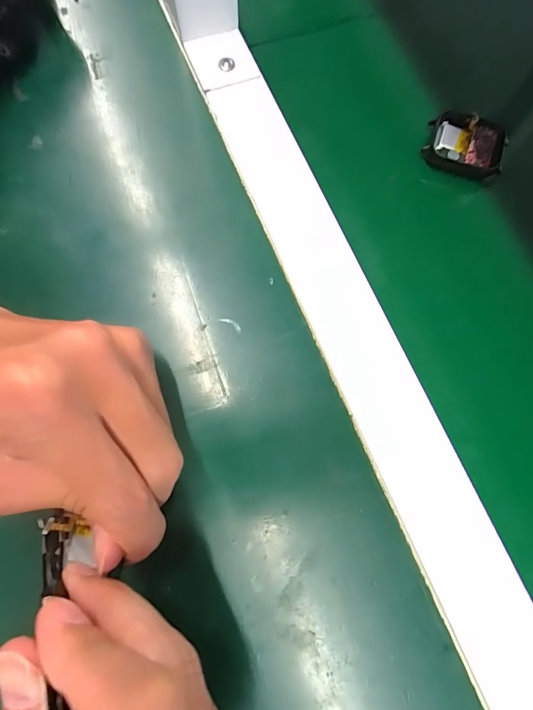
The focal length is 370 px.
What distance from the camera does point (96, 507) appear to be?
0.121 m

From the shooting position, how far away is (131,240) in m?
0.212

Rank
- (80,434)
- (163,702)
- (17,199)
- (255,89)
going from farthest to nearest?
(255,89)
(17,199)
(80,434)
(163,702)

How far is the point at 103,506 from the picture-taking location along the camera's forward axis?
0.397 ft

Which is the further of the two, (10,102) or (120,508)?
(10,102)

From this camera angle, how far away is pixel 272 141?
227 millimetres

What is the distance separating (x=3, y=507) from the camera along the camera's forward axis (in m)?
0.132

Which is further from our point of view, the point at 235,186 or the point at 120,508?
the point at 235,186

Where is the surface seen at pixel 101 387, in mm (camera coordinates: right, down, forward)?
(-56, 11, 124)

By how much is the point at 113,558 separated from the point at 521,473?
0.686 metres

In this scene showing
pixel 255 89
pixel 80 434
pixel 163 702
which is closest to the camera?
pixel 163 702

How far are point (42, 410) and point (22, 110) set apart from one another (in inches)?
8.70

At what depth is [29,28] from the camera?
21.8 centimetres

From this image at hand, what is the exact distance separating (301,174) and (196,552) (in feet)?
0.693

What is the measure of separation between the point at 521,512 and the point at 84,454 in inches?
27.90

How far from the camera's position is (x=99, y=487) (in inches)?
4.68

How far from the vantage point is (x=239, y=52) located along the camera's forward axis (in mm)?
234

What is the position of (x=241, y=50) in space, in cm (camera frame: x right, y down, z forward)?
(-1.6, -19.6, 23.5)

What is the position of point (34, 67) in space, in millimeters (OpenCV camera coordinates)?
(-143, -177, 226)

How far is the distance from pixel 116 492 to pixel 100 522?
12 mm

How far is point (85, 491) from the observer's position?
0.389 ft

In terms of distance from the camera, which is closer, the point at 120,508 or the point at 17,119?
the point at 120,508

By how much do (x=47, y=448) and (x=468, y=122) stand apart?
28.0 centimetres
